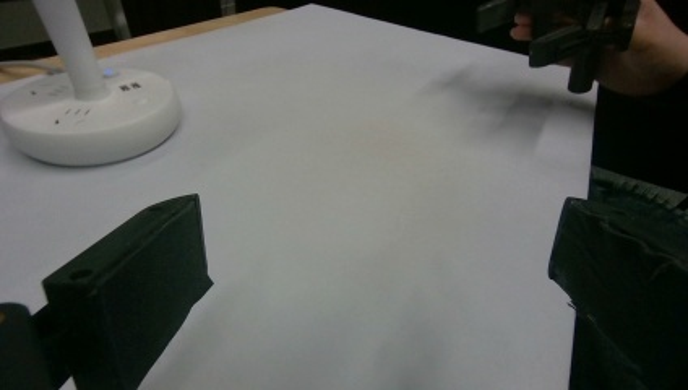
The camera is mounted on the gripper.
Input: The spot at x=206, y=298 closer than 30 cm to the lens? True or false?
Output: True.
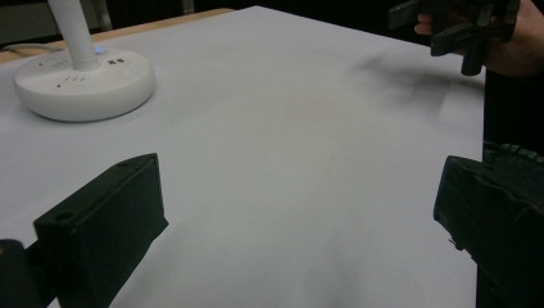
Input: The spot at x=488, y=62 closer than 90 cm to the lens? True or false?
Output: True.
